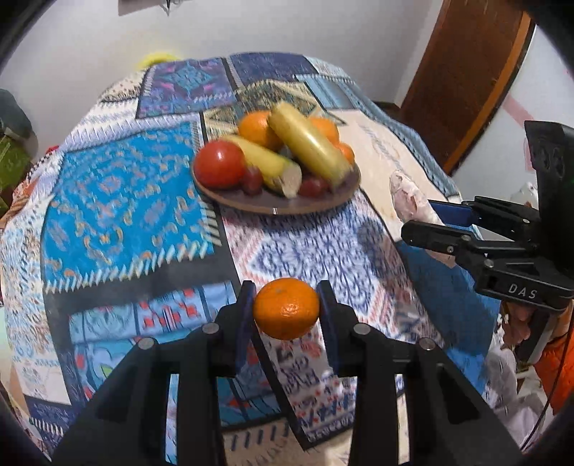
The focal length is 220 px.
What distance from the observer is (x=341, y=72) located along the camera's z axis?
0.476 meters

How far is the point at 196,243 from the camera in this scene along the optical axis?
0.607 feet

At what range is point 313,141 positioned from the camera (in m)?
0.208

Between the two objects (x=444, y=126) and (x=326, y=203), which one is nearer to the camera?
(x=326, y=203)

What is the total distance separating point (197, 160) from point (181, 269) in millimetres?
100

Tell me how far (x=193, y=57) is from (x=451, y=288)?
1.392 metres

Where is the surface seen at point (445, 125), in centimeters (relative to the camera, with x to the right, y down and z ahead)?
(138.7, -93.2, 140.3)

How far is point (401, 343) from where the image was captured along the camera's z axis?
0.222ft

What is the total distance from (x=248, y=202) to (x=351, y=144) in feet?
0.686

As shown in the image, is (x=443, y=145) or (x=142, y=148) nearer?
(x=142, y=148)

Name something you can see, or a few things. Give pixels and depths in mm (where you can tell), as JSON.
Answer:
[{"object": "tomato", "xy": [220, 164], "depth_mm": 185}, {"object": "brown plate", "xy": [276, 204]}, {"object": "wedge", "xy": [409, 199], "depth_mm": 138}, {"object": "brown door", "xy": [463, 72]}, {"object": "blue patchwork cloth", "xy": [126, 194], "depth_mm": 198}]

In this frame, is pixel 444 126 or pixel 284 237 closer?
pixel 284 237

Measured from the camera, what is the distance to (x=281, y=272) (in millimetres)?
188

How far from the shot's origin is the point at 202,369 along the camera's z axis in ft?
0.182

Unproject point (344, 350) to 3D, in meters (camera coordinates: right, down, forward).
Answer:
(0.020, 0.043, 0.069)

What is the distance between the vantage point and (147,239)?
0.587 ft

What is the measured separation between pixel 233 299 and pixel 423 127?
2.224 m

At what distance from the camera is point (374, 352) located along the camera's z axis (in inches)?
2.49
